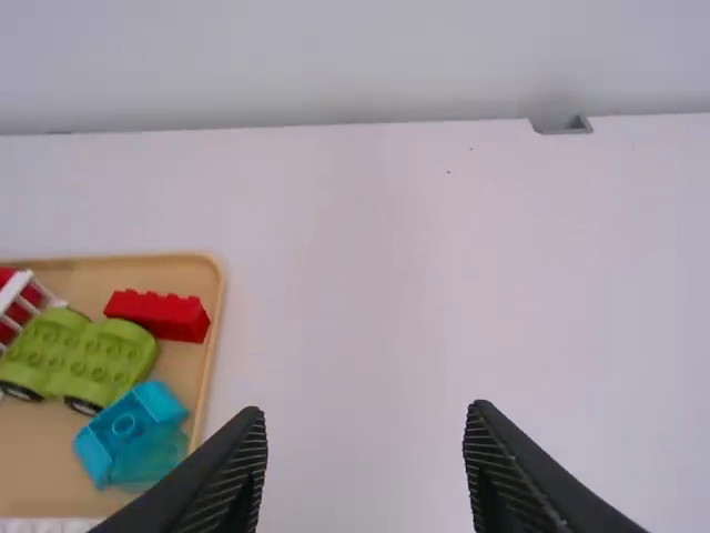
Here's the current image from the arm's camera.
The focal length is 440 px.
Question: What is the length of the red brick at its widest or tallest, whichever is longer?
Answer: roughly 7.0 cm

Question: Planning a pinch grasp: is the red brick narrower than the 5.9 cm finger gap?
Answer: yes

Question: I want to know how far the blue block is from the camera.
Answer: roughly 26.0 cm

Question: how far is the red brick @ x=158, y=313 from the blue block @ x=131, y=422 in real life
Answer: roughly 7.2 cm

